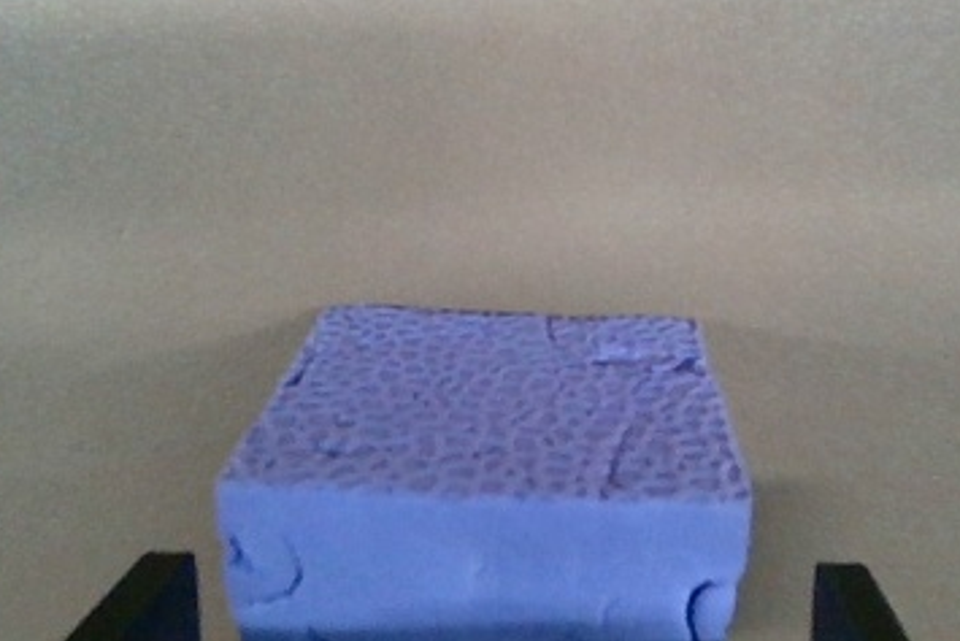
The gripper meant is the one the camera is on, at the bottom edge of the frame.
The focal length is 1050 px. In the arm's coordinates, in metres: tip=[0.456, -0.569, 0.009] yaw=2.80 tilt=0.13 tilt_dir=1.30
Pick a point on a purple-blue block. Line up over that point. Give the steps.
Purple-blue block: at (485, 512)
Going straight down, the gripper lands at: (507, 616)
Offset right in the image ~ 0.001 m
Offset up in the image ~ 0.041 m
Image right, in the arm's axes = (cos(yaw), sin(yaw)) = (cos(2.80), sin(2.80)) = (-0.942, 0.335)
Image up, in the arm's axes = (-sin(yaw), cos(yaw)) = (-0.335, -0.942)
Move = offset right * image right + offset up * image up = 0.001 * (-0.942, 0.335) + 0.041 * (-0.335, -0.942) = (-0.015, -0.038) m
Goal = tip + move = (0.456, -0.569) + (-0.015, -0.038) = (0.441, -0.607) m
Length of the move = sqrt((-0.015)**2 + (-0.038)**2) = 0.041 m
Already lined up (within 0.02 m)? 0.041 >= 0.02, so no
